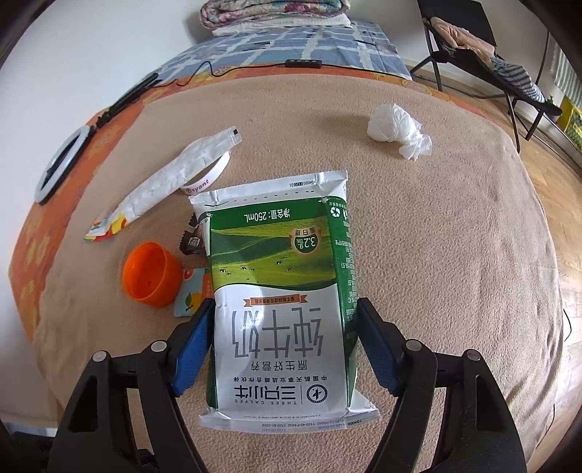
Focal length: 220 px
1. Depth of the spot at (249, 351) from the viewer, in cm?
Approximately 8.6 centimeters.
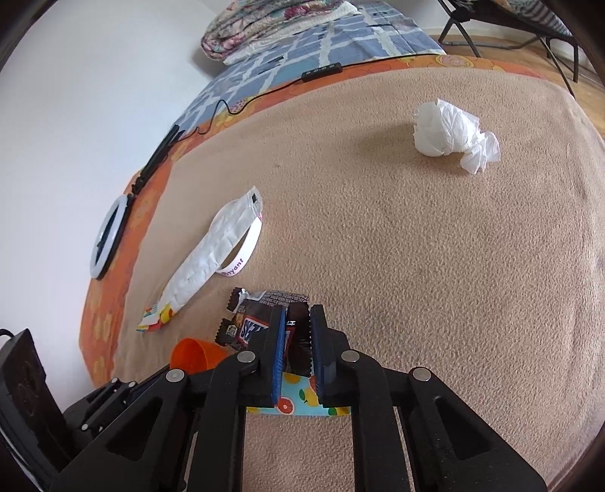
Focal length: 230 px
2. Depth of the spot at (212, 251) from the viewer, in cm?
Approximately 17.3 centimeters.
